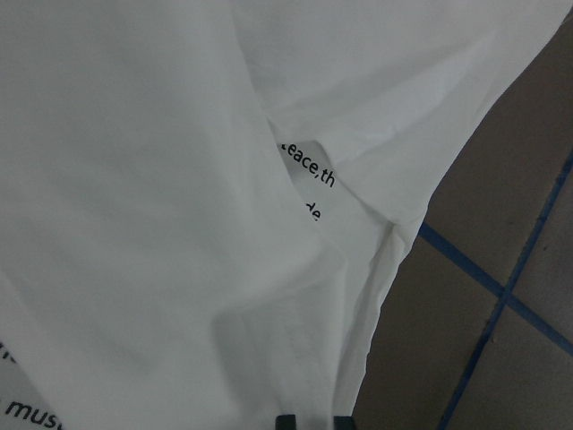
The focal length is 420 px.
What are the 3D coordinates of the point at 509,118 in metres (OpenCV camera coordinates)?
(0.173, -0.077, 0.323)

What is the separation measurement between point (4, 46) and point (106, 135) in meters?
0.051

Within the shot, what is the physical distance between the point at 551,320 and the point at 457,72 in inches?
10.05

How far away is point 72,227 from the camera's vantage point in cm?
18.8

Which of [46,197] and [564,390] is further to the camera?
[564,390]

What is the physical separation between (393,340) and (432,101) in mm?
167

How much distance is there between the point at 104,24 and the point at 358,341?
0.227 meters

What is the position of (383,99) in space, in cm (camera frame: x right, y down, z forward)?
(5.9, -7.2, 25.5)

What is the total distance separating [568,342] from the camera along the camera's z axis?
405mm

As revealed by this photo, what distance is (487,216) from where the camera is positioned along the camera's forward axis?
326 mm

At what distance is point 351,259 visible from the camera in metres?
0.265

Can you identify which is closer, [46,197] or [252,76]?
[46,197]

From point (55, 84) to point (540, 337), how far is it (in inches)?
16.65

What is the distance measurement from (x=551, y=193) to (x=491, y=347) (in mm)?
143

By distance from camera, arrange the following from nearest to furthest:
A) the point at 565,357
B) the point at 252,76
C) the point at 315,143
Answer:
the point at 252,76 → the point at 315,143 → the point at 565,357

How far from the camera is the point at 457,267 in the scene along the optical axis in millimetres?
317

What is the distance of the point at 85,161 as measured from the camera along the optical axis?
188mm

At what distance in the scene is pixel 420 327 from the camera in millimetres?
306

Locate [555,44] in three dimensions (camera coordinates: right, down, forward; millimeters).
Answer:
(220, -142, 338)

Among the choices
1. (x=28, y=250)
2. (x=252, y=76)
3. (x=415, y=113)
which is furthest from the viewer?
(x=415, y=113)

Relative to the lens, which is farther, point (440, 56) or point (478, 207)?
point (478, 207)

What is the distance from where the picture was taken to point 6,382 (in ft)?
0.604

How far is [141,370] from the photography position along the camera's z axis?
20.6 centimetres
